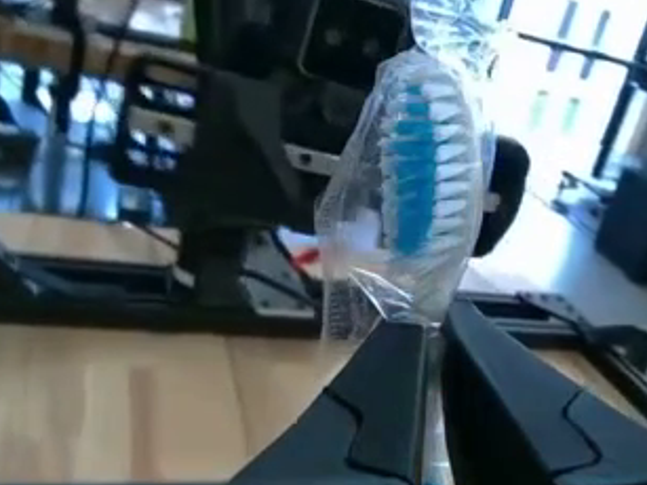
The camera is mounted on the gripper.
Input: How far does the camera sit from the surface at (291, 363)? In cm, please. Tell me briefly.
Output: Looking through the camera, the surface at (291, 363) is about 52.8 cm away.
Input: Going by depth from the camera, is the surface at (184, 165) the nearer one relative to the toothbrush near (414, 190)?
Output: no
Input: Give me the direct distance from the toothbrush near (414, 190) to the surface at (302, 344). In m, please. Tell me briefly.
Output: The 3D distance between the toothbrush near (414, 190) and the surface at (302, 344) comes to 0.451 m.
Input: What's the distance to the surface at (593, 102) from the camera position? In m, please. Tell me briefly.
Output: In this image, the depth of the surface at (593, 102) is roughly 4.764 m.
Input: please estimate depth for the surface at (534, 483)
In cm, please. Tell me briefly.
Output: In camera coordinates, the surface at (534, 483) has a depth of 6.4 cm.
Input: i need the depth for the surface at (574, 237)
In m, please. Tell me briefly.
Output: In this image, the depth of the surface at (574, 237) is roughly 3.550 m.
